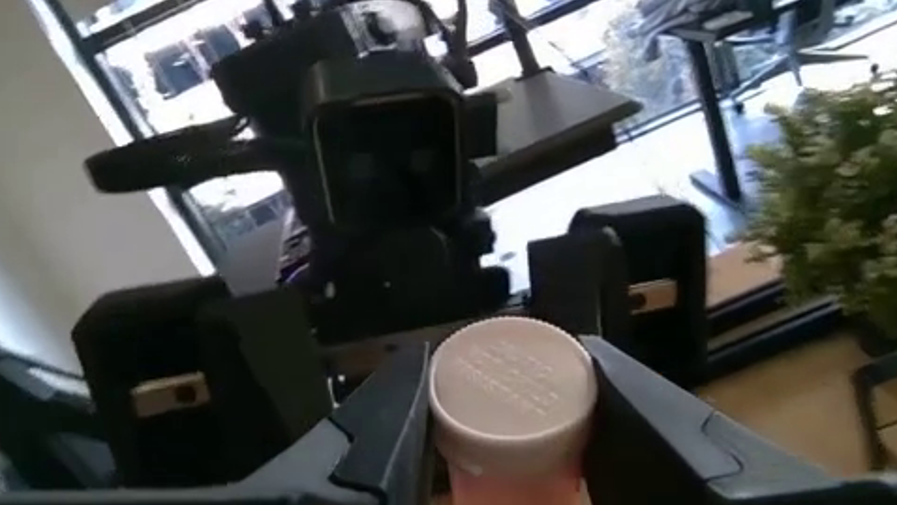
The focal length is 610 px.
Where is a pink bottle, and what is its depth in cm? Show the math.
Location: (509, 370)
Opposite edges: (445, 457), (578, 457)
Apparent span = 578 - 445 = 133 px
True span ≈ 1.9 cm
Distance = focal length × true span / apparent span = 610 × 1.9 / 133 = 8.7 cm
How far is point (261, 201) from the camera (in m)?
3.43
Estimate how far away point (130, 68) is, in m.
2.97
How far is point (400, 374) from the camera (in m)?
0.09
